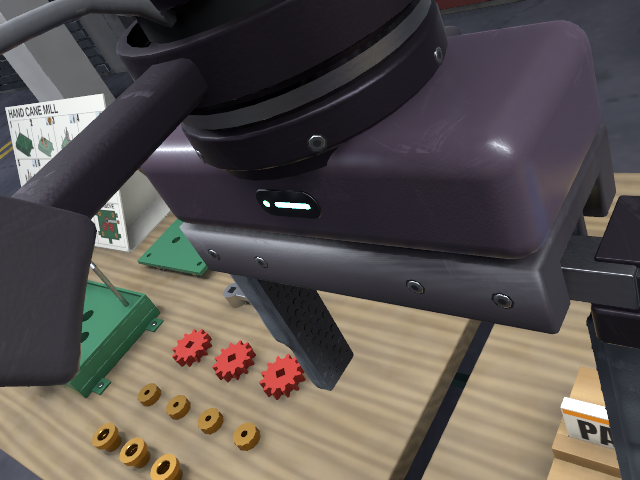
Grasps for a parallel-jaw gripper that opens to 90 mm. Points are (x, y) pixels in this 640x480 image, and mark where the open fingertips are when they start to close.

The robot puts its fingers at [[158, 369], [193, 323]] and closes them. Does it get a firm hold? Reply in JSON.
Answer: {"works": false, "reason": "misses"}

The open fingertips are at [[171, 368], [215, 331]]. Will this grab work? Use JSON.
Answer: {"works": true}

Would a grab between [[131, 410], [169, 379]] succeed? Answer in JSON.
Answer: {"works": true}

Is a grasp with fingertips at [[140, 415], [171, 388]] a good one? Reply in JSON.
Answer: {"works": false, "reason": "slips"}

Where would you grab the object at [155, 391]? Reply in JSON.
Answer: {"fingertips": [[136, 410], [165, 382]]}

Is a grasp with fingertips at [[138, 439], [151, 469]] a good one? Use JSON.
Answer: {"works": true}

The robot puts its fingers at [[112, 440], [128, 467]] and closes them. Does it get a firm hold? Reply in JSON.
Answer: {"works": false, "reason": "finger_hits_object"}

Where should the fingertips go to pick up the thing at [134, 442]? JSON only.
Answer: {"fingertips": [[123, 476], [156, 439]]}

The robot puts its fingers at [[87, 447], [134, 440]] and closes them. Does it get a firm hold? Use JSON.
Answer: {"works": true}

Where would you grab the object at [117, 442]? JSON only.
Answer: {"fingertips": [[95, 459], [127, 424]]}

